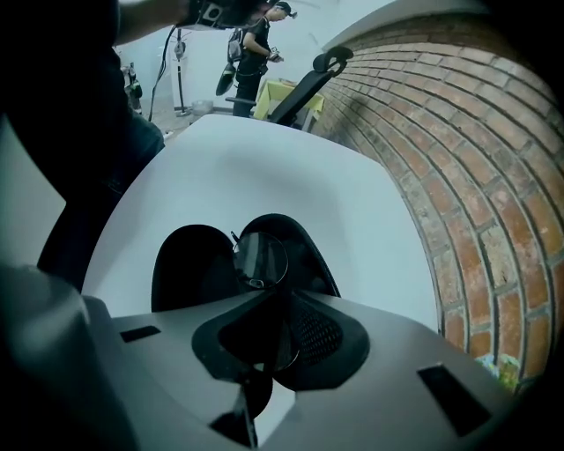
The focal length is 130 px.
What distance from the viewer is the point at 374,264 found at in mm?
178

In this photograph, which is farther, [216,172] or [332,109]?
[332,109]

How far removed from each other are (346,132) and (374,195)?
0.637 metres

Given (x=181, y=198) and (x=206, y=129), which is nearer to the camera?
(x=181, y=198)

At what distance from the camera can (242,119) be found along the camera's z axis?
29.7cm

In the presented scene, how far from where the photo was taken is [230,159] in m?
0.208

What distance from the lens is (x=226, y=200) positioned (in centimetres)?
16.8

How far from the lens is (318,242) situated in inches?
6.77

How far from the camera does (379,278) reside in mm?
168

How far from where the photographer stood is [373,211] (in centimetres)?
23.8

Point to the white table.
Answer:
[256,168]

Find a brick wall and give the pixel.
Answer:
(458, 168)

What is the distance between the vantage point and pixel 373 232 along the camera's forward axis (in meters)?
0.210

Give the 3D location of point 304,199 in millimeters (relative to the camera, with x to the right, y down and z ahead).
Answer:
(32, -42, 203)

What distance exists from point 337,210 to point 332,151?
0.211 m

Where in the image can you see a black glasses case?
(189,265)

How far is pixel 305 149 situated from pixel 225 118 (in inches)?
9.32

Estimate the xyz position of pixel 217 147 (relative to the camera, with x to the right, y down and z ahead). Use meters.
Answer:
(-0.127, -0.151, 0.217)

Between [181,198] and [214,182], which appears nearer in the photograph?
[181,198]

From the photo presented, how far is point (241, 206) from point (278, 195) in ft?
0.190
